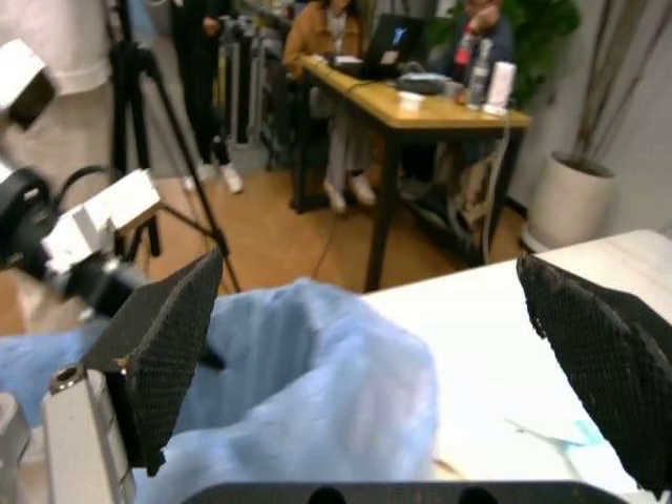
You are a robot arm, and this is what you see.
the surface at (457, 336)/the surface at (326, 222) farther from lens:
The surface at (326, 222)
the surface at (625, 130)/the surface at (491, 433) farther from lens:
The surface at (625, 130)
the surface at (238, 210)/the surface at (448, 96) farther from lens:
The surface at (238, 210)
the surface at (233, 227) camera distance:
2.04 meters
